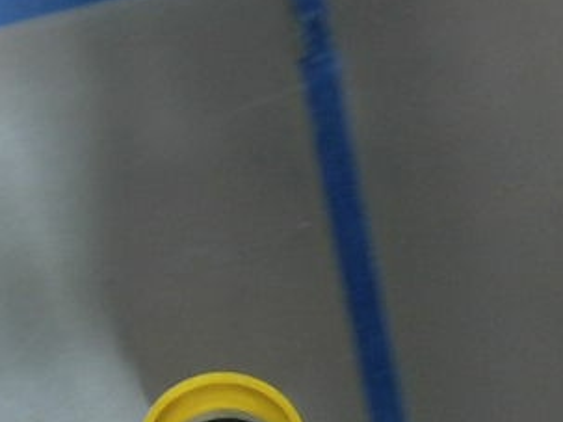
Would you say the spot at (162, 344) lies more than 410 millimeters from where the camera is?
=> No
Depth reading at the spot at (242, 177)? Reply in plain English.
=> The spot at (242, 177) sits 228 millimeters from the camera.
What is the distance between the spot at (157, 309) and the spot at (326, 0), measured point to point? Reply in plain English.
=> The straight-line distance between the spot at (157, 309) and the spot at (326, 0) is 91 millimeters.
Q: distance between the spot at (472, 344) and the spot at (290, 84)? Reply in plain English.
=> Straight-line distance, the spot at (472, 344) to the spot at (290, 84): 89 millimeters.
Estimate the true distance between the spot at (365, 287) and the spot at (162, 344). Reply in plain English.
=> The distance of the spot at (365, 287) from the spot at (162, 344) is about 57 millimeters.
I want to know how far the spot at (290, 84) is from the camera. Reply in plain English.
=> The spot at (290, 84) appears at a camera distance of 227 millimeters.
